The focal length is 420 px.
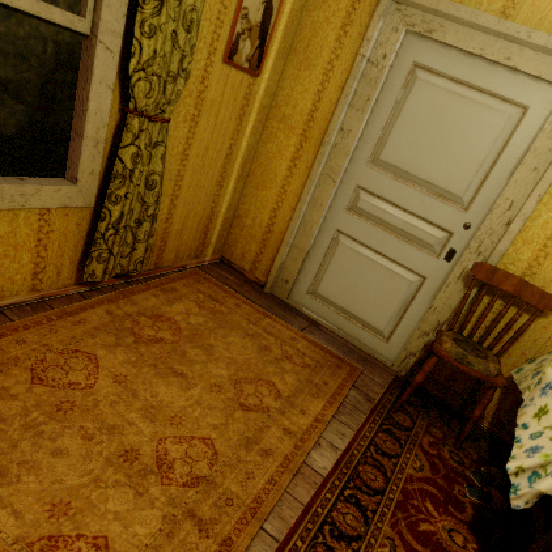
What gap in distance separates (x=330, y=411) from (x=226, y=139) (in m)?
2.11

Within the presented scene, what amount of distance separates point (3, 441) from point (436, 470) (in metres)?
2.25

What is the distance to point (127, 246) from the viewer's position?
9.12ft

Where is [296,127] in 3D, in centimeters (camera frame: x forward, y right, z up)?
(345, 17, 114)

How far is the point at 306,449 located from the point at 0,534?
137 cm

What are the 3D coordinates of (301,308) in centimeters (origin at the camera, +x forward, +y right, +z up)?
(370, 23, -30)

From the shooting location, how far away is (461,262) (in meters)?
2.99

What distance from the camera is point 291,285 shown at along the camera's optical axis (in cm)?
370

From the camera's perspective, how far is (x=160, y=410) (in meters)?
2.04

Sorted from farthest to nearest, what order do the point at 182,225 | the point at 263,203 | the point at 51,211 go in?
the point at 263,203
the point at 182,225
the point at 51,211

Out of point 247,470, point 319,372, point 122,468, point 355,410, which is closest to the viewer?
point 122,468

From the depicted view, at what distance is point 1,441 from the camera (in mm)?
1603

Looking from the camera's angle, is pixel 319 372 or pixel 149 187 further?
pixel 319 372

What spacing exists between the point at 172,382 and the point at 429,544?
1.55 metres

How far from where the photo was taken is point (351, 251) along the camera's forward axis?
11.3ft

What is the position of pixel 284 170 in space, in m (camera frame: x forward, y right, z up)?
(3.56, 0.08, 0.84)

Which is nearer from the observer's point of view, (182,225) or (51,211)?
(51,211)

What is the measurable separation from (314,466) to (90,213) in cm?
191

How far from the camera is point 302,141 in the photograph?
3.44 m

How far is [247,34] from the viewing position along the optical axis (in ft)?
9.59

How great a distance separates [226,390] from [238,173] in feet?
6.39

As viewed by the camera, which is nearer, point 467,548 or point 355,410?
point 467,548

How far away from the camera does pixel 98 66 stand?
2.17 m
